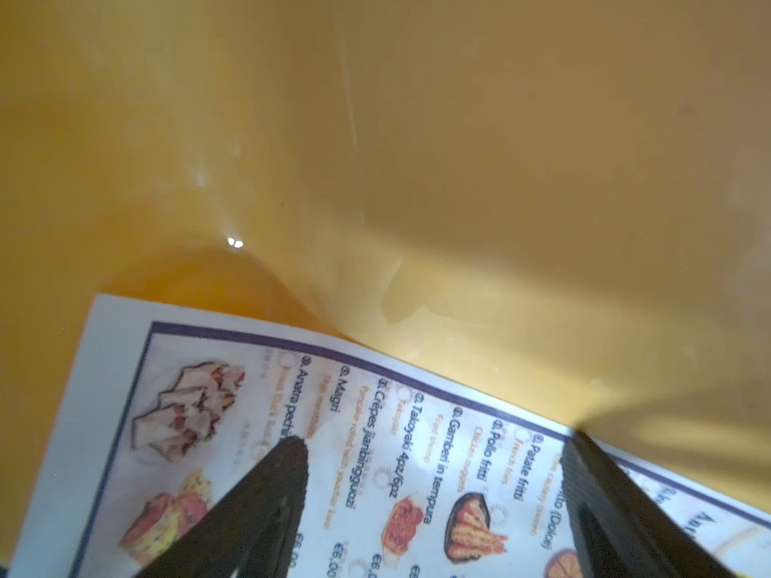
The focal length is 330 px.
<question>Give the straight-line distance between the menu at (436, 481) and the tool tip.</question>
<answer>About 9 mm straight-line.</answer>
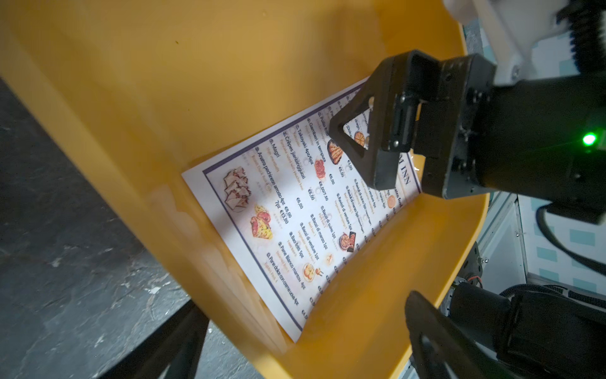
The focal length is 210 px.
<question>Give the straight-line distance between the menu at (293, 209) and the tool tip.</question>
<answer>About 85 mm straight-line.</answer>
